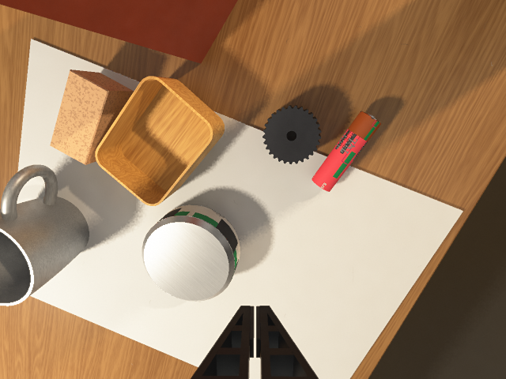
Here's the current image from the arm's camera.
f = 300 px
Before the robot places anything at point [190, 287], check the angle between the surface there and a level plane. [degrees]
0 deg.

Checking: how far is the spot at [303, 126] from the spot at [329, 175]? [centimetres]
4.4cm.

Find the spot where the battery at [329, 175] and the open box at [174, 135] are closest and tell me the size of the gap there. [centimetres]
8.3cm.

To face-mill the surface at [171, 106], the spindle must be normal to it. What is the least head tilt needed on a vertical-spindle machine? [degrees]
0 deg.

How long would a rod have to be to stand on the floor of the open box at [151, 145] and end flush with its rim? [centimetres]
3.5cm.

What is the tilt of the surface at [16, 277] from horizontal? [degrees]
87 deg.

